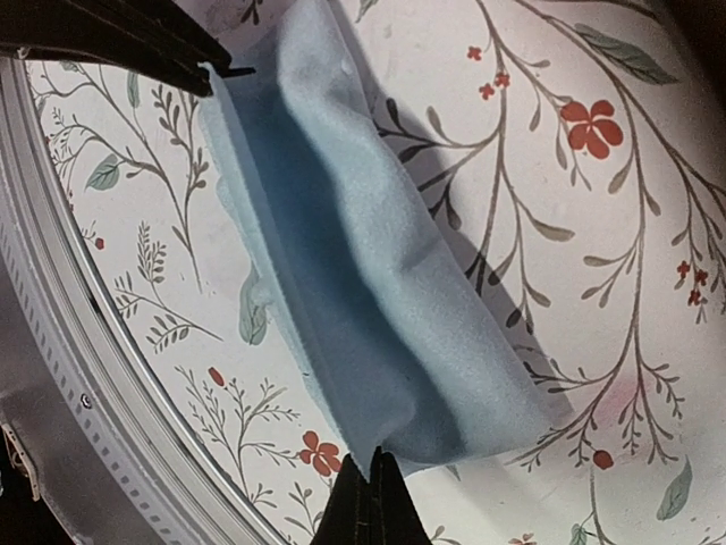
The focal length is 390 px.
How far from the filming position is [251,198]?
10.1 cm

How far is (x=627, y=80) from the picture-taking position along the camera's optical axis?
71 mm

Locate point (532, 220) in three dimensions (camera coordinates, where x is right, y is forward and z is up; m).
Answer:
(0.041, 0.087, 0.012)

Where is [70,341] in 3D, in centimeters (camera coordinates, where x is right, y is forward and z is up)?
(-17.4, 18.1, -4.2)

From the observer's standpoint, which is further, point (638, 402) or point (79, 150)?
point (79, 150)

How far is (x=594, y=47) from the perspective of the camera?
72 mm

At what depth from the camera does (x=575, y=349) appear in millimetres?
89

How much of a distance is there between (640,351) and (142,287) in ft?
0.583

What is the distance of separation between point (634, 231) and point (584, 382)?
4.1cm

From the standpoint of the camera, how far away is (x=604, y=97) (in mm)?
74

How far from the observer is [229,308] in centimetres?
12.7

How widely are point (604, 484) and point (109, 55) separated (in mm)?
173

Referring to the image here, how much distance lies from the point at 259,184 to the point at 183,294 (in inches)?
2.44

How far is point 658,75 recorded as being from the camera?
67 millimetres

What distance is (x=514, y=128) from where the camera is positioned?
8.4 centimetres

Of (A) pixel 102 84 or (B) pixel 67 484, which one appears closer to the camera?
(A) pixel 102 84

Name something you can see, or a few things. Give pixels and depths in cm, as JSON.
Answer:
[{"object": "cloth", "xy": [363, 273], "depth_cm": 9.8}]

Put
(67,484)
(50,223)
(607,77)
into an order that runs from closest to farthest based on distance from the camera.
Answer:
(607,77) < (50,223) < (67,484)
